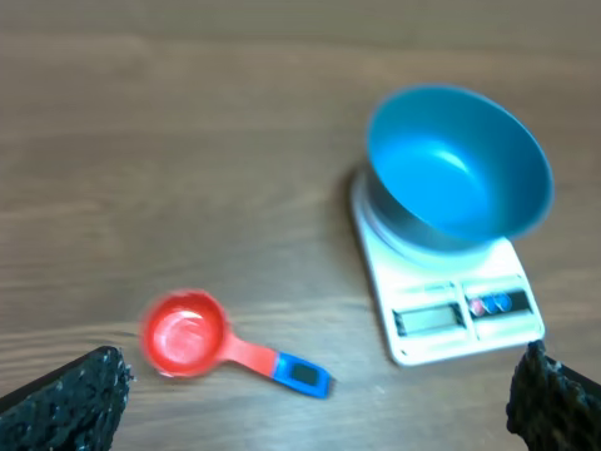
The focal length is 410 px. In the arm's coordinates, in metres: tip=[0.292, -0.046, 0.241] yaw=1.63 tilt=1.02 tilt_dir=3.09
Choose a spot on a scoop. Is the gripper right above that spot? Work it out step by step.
Scoop: pixel (189, 340)
Spot straight below the gripper: (261, 441)
Error right in the image ≈ -0.064 m
Error up in the image ≈ 0.070 m
Image right, in the arm's axes = (cos(yaw), sin(yaw)) = (cos(1.63), sin(1.63)) = (-0.059, 0.998)
Image up, in the arm's axes = (-sin(yaw), cos(yaw)) = (-0.998, -0.059)
Move = error right × image right + error up × image up = -0.064 × (-0.059, 0.998) + 0.070 × (-0.998, -0.059) = (-0.066, -0.068) m
Target = tip + move = (0.292, -0.046) + (-0.066, -0.068) = (0.226, -0.114) m
Distance to move = √((-0.066)² + (-0.068)²) = 0.095 m
Lined up (within 0.02 m)? 0.095 ≥ 0.02, so no
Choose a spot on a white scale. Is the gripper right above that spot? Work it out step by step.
White scale: pixel (456, 301)
Spot straight below the gripper: (261, 441)
Error right in the image ≈ 0.165 m
Error up in the image ≈ 0.116 m
Image right, in the arm's axes = (cos(yaw), sin(yaw)) = (cos(1.63), sin(1.63)) = (-0.059, 0.998)
Image up, in the arm's axes = (-sin(yaw), cos(yaw)) = (-0.998, -0.059)
Move = error right × image right + error up × image up = 0.165 × (-0.059, 0.998) + 0.116 × (-0.998, -0.059) = (-0.126, 0.158) m
Target = tip + move = (0.292, -0.046) + (-0.126, 0.158) = (0.166, 0.112) m
Distance to move = √((-0.126)² + 0.158²) = 0.202 m
Lined up (within 0.02 m)? 0.202 ≥ 0.02, so no
